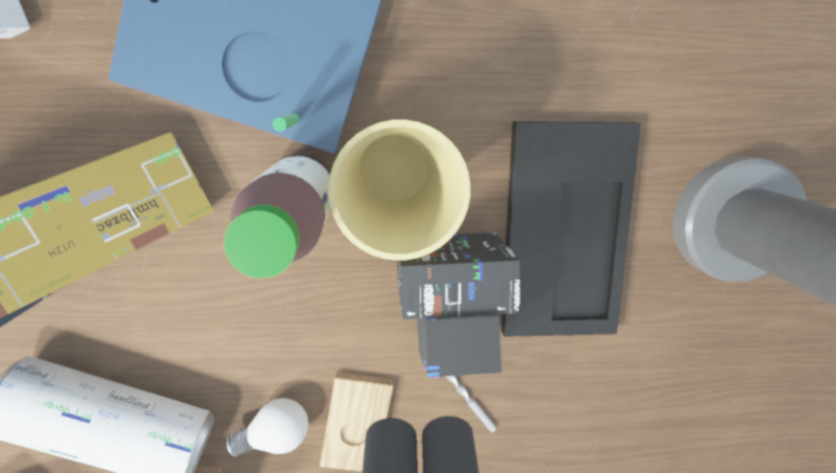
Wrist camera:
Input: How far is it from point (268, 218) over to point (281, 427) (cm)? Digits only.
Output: 21
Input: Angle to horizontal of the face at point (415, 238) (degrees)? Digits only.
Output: 83
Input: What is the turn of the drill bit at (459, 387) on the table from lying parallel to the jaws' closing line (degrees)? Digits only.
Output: 55
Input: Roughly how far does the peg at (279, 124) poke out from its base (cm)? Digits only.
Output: 6
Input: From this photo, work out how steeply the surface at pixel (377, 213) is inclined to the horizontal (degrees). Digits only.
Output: 83
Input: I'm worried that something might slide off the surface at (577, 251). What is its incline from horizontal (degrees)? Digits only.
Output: 0
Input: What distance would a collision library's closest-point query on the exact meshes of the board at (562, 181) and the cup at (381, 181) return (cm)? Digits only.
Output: 5
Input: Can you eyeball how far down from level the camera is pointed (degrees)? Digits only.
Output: 74
